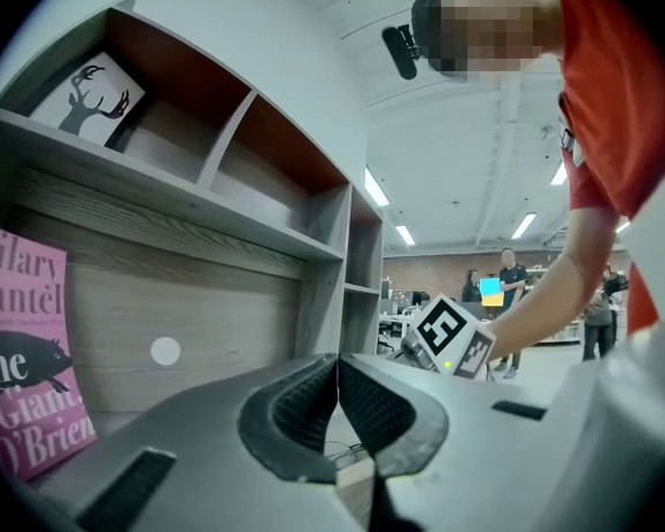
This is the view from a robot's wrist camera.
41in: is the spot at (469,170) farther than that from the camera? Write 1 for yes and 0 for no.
1

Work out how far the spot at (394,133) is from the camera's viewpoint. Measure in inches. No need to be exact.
Roughly 71in.

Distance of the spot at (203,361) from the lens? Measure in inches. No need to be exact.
10in or so.

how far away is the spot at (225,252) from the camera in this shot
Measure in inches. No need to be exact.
Around 11in.

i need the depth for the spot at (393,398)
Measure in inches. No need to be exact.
It's 2in away.

